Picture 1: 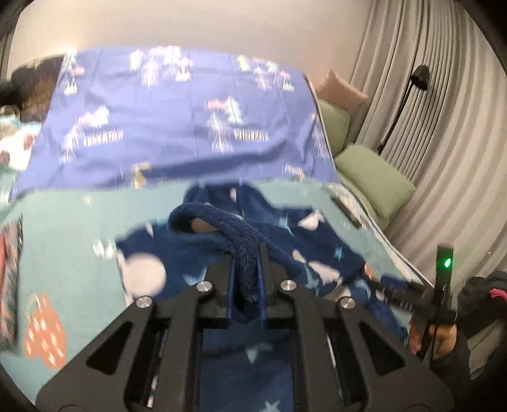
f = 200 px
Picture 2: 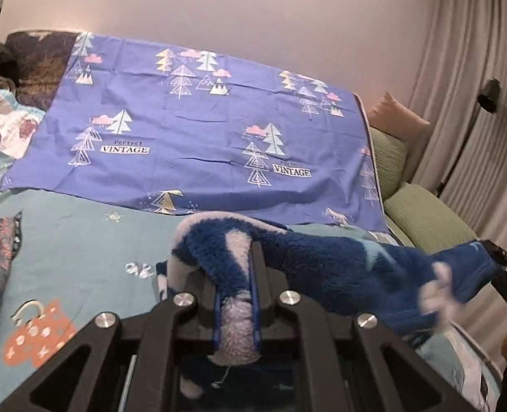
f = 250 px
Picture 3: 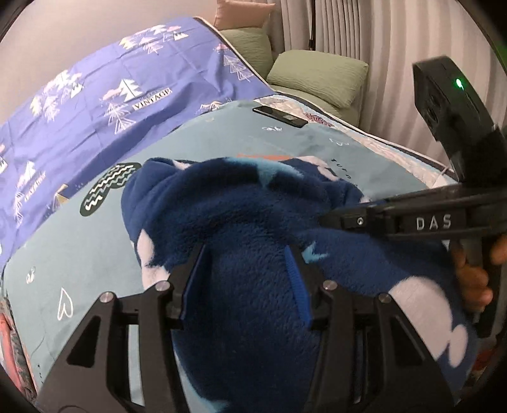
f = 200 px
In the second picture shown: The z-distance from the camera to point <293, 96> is 110 centimeters.
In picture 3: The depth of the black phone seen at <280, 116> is 50 centimeters.
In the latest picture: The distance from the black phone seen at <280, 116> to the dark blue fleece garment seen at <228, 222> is 47 centimeters.
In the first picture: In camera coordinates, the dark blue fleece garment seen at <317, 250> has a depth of 31 centimeters.
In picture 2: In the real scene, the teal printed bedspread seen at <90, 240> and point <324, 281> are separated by 43 centimeters, point to point.
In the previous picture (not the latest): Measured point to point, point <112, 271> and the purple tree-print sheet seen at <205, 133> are 63 centimeters apart.
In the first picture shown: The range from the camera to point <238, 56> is 90 centimeters.
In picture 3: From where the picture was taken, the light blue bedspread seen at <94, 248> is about 20 centimeters away.
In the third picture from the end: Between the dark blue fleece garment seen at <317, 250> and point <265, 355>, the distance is 19 centimeters.
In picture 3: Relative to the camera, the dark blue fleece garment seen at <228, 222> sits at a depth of 12 centimeters.
